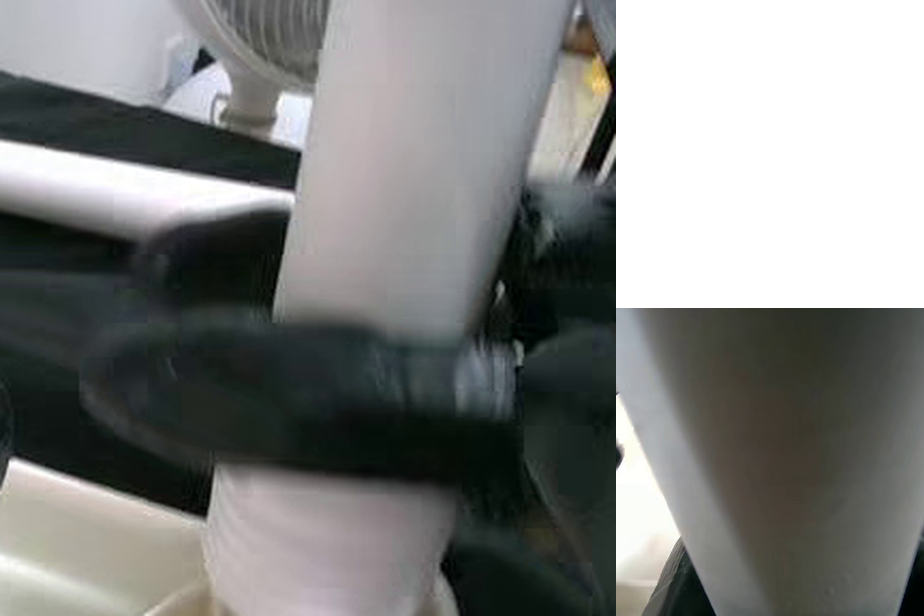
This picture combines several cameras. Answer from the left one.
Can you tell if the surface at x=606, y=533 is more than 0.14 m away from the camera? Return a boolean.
False

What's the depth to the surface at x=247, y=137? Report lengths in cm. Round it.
52 cm

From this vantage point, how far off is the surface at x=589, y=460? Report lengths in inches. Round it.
4 in

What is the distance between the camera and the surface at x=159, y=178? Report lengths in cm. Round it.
36 cm

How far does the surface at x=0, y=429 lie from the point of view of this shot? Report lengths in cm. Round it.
9 cm

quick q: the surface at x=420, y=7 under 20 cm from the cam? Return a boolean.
True

